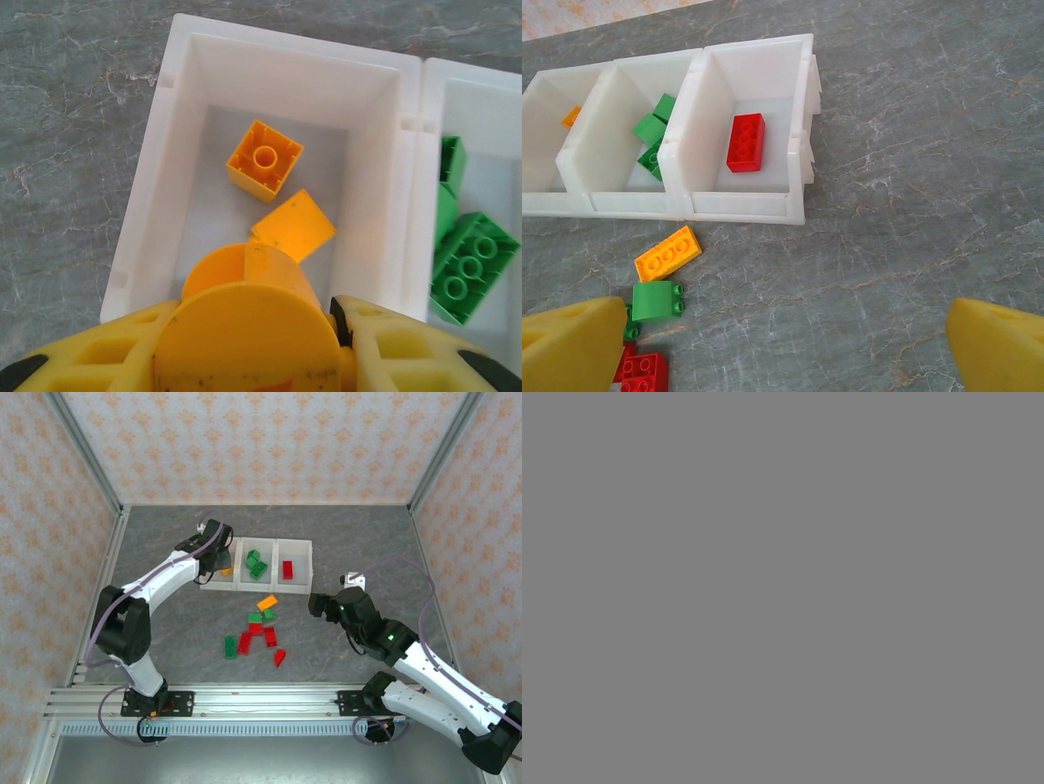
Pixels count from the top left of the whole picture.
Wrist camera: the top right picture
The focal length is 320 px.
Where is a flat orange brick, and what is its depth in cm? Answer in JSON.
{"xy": [668, 252], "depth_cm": 31.6}
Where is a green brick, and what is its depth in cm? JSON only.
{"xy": [657, 300], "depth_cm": 28.2}
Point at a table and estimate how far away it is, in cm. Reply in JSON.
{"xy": [914, 204], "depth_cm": 29.0}
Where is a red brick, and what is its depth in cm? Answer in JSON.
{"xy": [645, 371], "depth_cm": 26.1}
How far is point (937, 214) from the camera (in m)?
0.280
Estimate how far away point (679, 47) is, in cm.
49.6
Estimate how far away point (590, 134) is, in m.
0.336
